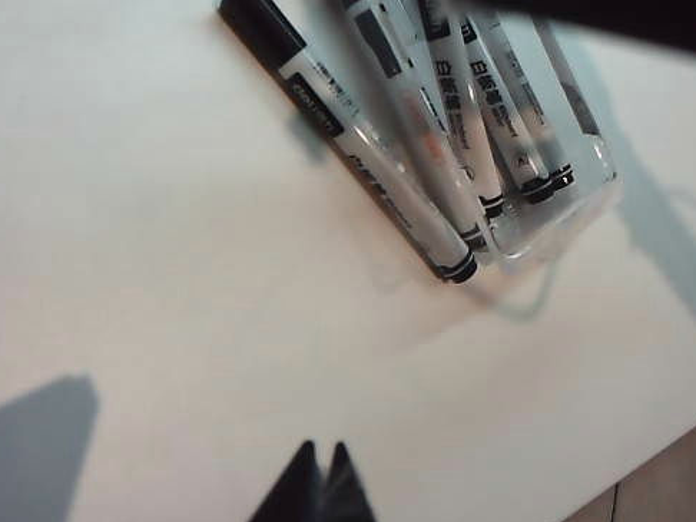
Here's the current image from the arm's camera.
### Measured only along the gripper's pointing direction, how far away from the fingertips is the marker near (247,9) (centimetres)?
17.6 cm

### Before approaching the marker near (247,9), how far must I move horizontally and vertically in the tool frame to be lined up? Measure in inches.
left: 1.7 in and up: 1.1 in

